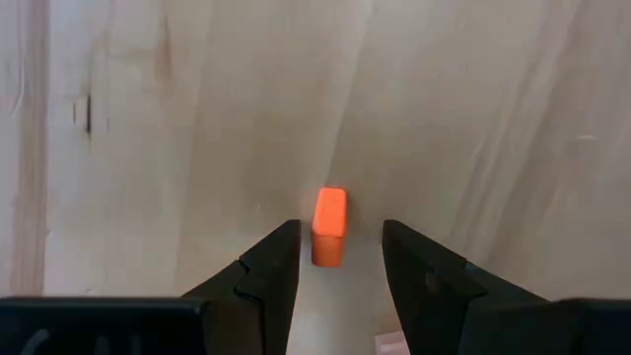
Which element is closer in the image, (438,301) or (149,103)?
(438,301)

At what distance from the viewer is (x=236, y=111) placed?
9.6cm

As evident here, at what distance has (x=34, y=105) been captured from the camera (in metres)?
0.10

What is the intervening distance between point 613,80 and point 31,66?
173mm

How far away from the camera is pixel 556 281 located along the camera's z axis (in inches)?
4.58

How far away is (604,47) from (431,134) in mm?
55

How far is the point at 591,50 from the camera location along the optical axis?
0.09 metres

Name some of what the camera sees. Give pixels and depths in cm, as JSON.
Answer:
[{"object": "small orange block", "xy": [328, 226], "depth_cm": 9.9}]

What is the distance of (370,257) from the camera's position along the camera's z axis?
0.367 feet

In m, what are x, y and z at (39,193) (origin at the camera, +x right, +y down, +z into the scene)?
(-0.090, 0.004, 0.103)

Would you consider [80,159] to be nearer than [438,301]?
No

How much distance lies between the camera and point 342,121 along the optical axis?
3.85 inches

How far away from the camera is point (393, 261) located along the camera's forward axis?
0.09 metres

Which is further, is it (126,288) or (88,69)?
(126,288)

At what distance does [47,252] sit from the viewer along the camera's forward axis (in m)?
0.11

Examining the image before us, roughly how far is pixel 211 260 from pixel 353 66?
3.13 inches

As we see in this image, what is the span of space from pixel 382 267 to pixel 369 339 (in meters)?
0.03

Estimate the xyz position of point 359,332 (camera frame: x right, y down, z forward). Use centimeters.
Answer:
(1.6, 5.8, 12.1)
